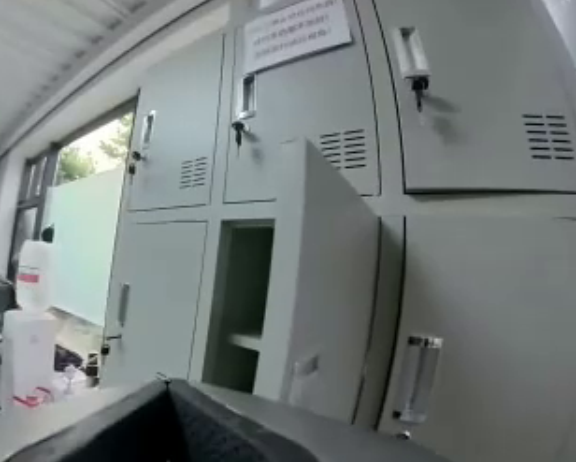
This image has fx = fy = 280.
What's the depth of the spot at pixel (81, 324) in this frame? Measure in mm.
Around 1776 millimetres.
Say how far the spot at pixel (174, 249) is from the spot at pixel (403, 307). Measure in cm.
Approximately 41.1 centimetres.
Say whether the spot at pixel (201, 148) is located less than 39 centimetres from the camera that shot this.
No
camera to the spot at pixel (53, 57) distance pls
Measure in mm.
It's roughly 1590 millimetres from the lens.
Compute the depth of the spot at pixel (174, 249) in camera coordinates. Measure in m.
I'd say 0.537 metres.
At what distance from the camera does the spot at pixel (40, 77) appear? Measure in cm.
About 176.0 centimetres from the camera.
